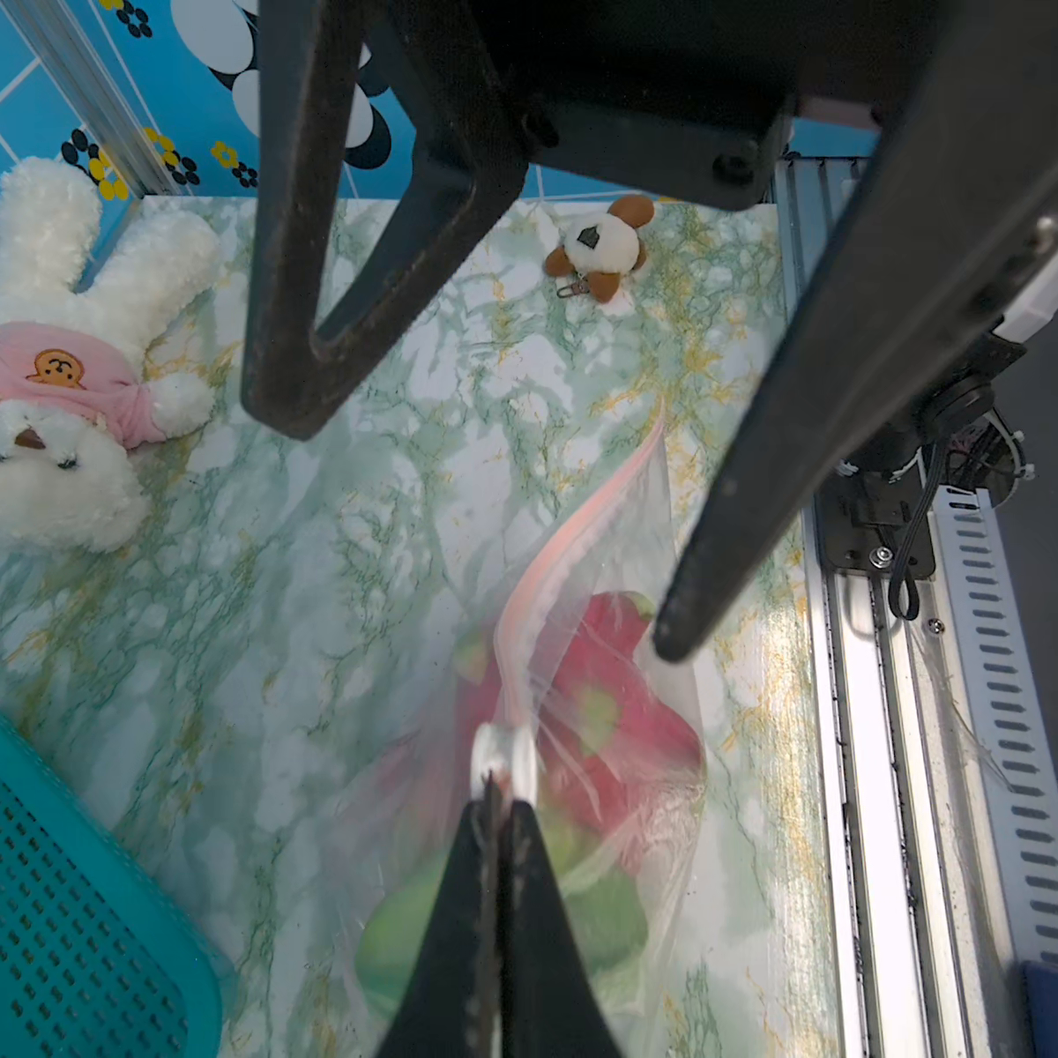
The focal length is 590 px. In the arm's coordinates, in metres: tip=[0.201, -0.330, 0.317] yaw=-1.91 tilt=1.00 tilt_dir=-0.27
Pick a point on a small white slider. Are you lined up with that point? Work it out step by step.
Small white slider: at (504, 756)
Where the gripper would land if lowered straight down: (546, 859)
Offset right in the picture ≈ 0.004 m
Offset up in the picture ≈ 0.011 m
Picture right, in the arm's axes = (cos(yaw), sin(yaw)) = (cos(-1.91), sin(-1.91)) = (-0.333, -0.943)
Picture up, in the arm's axes = (-sin(yaw), cos(yaw)) = (0.943, -0.333)
Move = offset right × picture right + offset up × picture up = 0.004 × (-0.333, -0.943) + 0.011 × (0.943, -0.333) = (0.009, -0.007) m
Target = tip + move = (0.201, -0.330) + (0.009, -0.007) = (0.210, -0.337) m
Length of the move = √(0.009² + (-0.007)²) = 0.011 m
Lined up (within 0.02 m)? 0.011 < 0.02, so yes
